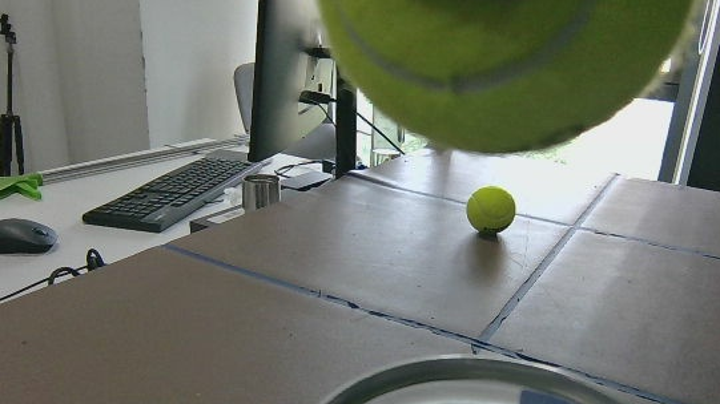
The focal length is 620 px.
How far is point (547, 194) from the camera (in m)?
1.074
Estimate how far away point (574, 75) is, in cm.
11.4
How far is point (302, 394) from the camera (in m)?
0.478
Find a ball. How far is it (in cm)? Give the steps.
Pixel: (506, 32)
Endpoints: (328, 39), (680, 39)
Size in the image = 680 - 328 = 352 px
Physical size: about 6.8 cm
Distance from the camera = focal length * physical size / size in the image = 620 * 6.8 / 352 = 12.0 cm
